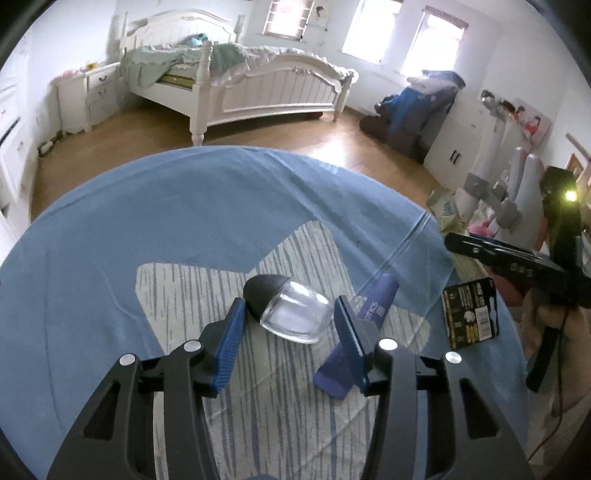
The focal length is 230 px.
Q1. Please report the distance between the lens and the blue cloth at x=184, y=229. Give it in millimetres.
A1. Roughly 153 millimetres from the viewpoint.

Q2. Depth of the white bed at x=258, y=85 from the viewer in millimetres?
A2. 1274 millimetres or so.

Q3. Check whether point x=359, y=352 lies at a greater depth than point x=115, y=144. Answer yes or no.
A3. No

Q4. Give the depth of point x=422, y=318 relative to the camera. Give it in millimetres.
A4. 156 millimetres from the camera.

